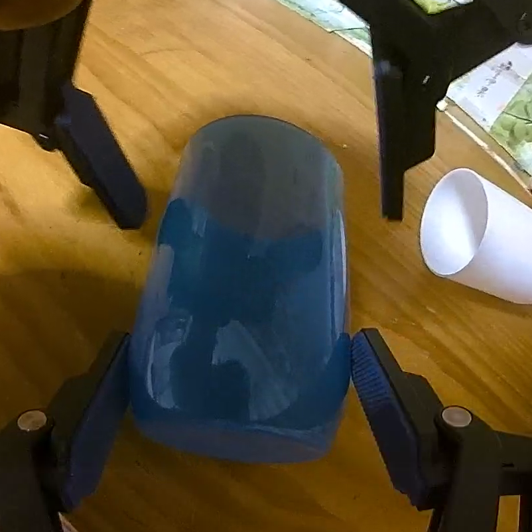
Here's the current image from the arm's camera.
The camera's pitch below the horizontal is 49 degrees.
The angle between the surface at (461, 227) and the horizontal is 86 degrees.
